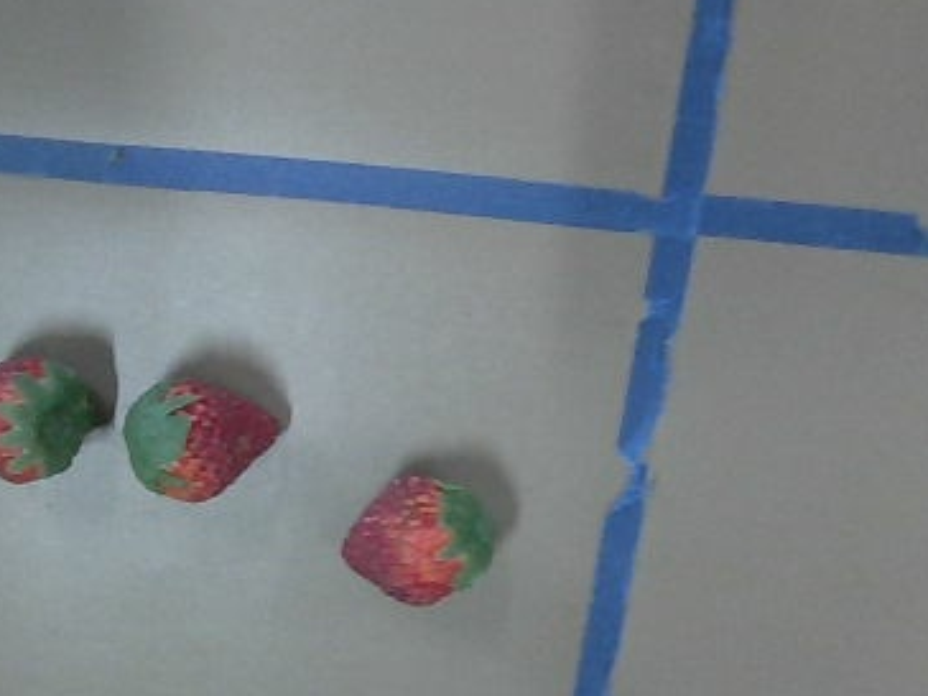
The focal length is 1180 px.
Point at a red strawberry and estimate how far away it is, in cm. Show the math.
Location: (424, 539)
Edge pixels: (382, 587), (468, 489)
Apparent size = √((468 - 382)² + (587 - 489)²) = 130 px
Actual size ≈ 3.2 cm
Distance from the camera = focal length × actual size / apparent size = 1180 × 3.2 / 130 = 29.0 cm
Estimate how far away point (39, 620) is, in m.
0.34
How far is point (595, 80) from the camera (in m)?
0.27
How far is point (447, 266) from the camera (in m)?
0.29
